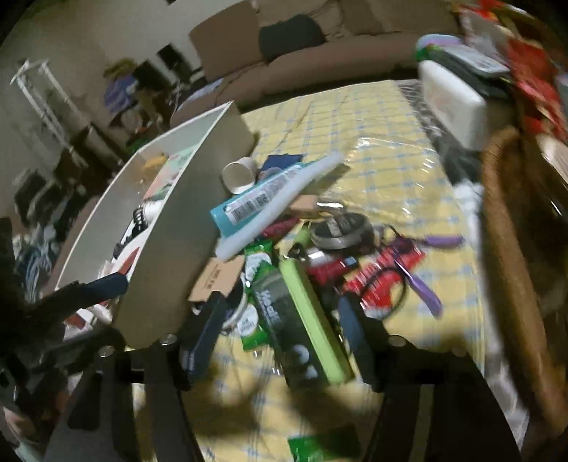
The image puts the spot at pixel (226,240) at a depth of 0.26 m.
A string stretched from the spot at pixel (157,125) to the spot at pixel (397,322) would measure 1.63 m.
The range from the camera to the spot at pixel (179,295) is 0.23 m.
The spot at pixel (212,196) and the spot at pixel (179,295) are 0.14 m apart.
